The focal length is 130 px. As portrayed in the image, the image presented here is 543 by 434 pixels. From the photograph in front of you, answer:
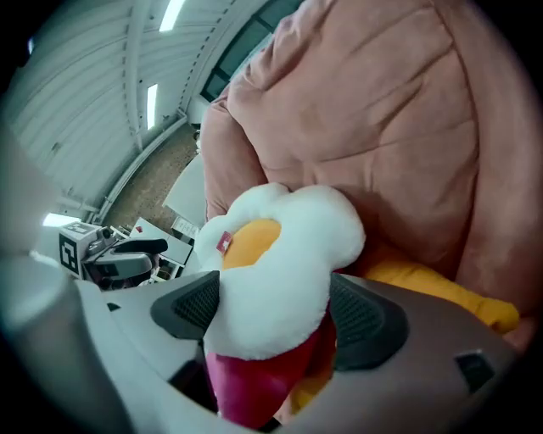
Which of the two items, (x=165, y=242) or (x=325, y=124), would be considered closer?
(x=325, y=124)

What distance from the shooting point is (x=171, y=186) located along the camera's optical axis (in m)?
3.217

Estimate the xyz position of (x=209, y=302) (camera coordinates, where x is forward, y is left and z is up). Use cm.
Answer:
(6.6, 3.9, -5.5)

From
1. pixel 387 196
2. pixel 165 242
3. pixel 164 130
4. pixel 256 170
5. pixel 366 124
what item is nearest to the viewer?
pixel 366 124

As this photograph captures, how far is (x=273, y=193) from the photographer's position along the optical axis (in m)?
0.224

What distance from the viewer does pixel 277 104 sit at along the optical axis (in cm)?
14.7

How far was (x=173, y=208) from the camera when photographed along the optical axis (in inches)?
29.96

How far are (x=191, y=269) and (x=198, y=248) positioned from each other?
301.9 centimetres

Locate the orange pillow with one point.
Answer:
(433,288)

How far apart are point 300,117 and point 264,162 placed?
0.137 m

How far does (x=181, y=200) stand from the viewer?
78.4cm

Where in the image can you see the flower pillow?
(279,247)

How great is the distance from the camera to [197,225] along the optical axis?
2.656ft

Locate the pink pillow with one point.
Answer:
(254,373)

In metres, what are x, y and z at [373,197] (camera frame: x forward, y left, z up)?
(0.143, -0.134, 0.021)

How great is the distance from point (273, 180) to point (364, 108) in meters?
0.207

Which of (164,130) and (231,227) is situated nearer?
(231,227)

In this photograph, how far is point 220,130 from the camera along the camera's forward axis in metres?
0.259

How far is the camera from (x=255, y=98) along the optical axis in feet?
0.529
